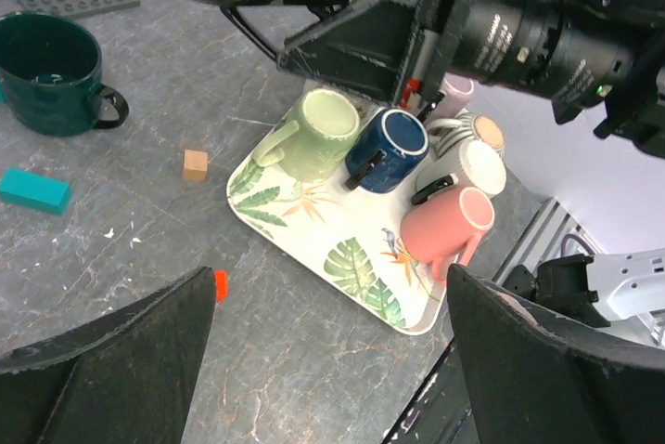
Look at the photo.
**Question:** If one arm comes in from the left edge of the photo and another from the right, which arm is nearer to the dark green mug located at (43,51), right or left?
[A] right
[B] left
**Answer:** [B]

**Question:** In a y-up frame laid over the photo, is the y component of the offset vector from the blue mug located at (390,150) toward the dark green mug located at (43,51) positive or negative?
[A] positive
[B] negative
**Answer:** [A]

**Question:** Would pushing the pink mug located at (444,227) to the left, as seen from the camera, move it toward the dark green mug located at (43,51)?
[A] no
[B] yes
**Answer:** [B]

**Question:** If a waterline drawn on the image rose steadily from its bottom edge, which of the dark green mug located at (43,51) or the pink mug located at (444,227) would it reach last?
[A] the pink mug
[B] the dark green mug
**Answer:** [B]

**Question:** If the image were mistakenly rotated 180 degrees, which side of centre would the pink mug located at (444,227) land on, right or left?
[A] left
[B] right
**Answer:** [A]

